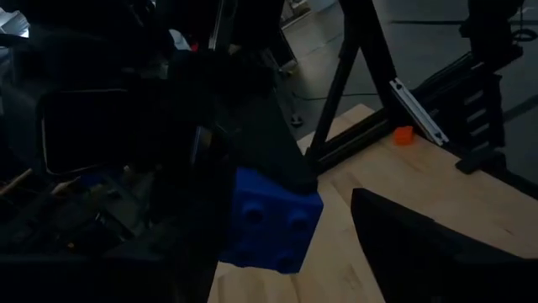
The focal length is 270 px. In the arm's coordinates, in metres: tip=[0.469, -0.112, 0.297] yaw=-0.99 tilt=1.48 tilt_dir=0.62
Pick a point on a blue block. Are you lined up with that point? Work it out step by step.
Blue block: at (269, 223)
Going straight down, the gripper lands at: (296, 201)
Gap right in the image: about -0.008 m
Gap up in the image: about -0.016 m
Image right, in the arm's axes = (cos(yaw), sin(yaw)) = (cos(-0.99), sin(-0.99)) = (0.549, -0.836)
Image up, in the arm's axes = (-sin(yaw), cos(yaw)) = (0.836, 0.549)
Move = gap right * image right + gap up * image up = -0.008 * (0.549, -0.836) + (-0.016) * (0.836, 0.549) = (-0.018, -0.002) m
New position = tip + move = (0.469, -0.112) + (-0.018, -0.002) = (0.451, -0.114) m
Distance to move = sqrt((-0.018)^2 + (-0.002)^2) = 0.018 m
Lined up (within 0.02 m)? 0.018 < 0.02, so yes
